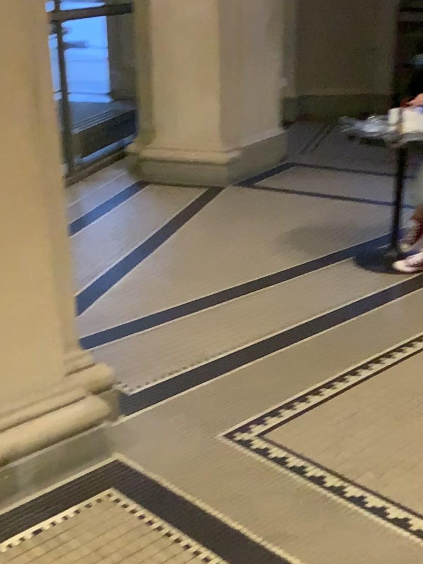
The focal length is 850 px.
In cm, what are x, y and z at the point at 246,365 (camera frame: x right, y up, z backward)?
(14, -34, -343)

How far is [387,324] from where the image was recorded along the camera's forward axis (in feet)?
12.5

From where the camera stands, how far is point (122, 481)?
103 inches

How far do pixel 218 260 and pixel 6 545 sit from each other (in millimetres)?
2556

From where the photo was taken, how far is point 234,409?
3.08m

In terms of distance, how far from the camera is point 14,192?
7.95 ft

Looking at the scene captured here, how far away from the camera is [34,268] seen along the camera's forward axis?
99.7 inches

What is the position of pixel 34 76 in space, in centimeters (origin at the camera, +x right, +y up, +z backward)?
(-48, 56, -240)

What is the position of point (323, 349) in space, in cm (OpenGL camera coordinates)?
(47, -28, -357)

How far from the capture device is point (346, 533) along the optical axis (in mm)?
2366

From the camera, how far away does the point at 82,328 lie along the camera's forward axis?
3.78 m

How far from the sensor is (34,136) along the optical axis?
95.9 inches

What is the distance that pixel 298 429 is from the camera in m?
2.93
